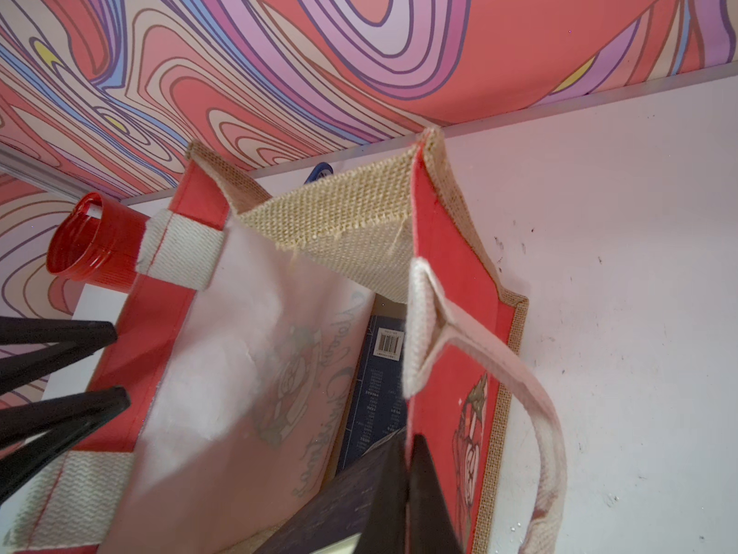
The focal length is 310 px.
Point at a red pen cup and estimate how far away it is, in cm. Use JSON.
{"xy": [95, 241], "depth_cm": 37.3}
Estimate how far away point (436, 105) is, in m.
0.436
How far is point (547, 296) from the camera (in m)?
0.324
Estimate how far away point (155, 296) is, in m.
0.202
